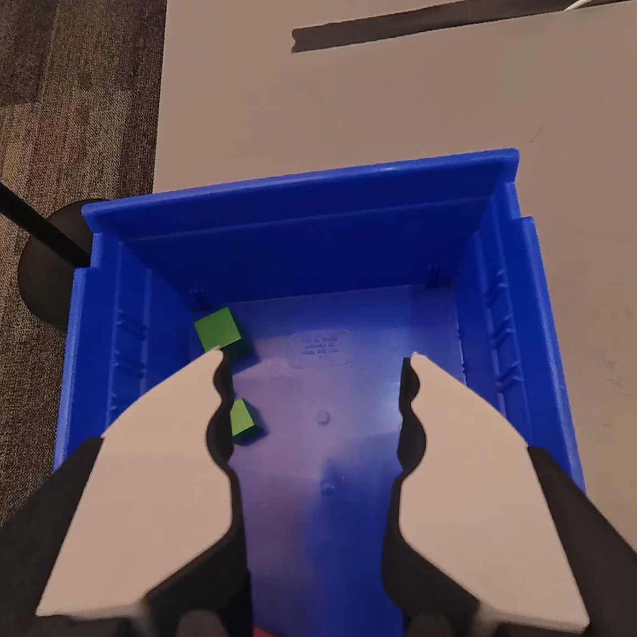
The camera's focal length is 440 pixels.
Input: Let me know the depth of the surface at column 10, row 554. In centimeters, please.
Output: 6.2 cm
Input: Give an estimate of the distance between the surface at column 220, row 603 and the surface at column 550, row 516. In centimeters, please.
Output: 5.9 cm
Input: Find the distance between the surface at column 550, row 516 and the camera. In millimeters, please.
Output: 71 mm
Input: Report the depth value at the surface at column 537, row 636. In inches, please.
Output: 2.1 in
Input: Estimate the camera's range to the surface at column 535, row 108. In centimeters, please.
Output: 34.7 cm
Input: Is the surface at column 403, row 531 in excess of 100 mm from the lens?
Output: No
